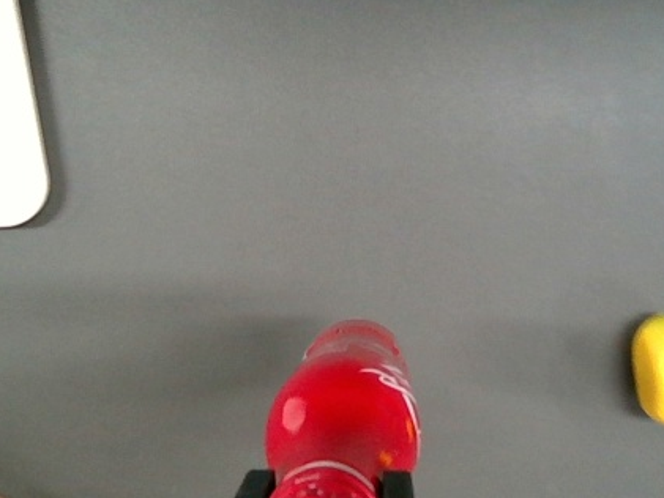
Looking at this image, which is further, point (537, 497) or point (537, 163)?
point (537, 497)

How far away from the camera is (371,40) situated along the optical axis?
1.392 ft

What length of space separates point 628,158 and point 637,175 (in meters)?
0.014

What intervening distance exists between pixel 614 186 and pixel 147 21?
0.345 m

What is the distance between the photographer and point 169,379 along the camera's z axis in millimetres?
476

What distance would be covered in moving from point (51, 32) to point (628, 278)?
447mm

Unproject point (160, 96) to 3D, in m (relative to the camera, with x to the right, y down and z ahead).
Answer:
(-0.121, -0.107, 0.443)

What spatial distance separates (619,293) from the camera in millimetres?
436

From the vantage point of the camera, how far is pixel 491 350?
451 mm

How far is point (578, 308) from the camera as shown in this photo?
17.33 inches

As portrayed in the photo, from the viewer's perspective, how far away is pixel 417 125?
43.0 cm

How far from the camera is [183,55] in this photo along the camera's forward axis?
0.437 m

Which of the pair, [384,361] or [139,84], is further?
[139,84]

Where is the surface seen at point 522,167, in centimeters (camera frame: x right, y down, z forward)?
(13.5, -5.7, 42.8)

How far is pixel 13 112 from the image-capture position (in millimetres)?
450

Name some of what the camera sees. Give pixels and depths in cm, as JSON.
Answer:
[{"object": "coke bottle", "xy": [341, 446], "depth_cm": 15.4}]

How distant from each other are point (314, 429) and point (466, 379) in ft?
1.036

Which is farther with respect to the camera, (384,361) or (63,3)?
(63,3)
